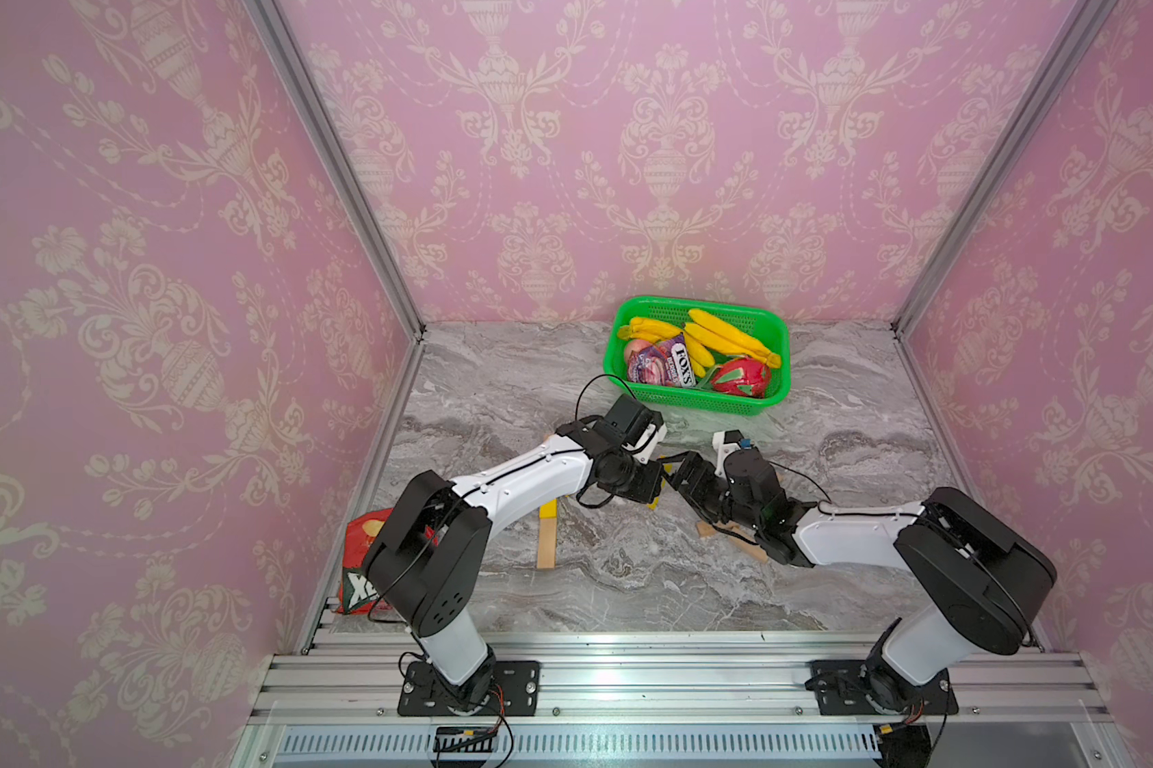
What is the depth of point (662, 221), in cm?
103.8
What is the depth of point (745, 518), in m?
0.742
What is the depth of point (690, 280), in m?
1.157
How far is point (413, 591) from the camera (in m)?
0.460
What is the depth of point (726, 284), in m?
1.167
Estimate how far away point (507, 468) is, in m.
0.548
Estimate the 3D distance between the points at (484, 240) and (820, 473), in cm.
83.5
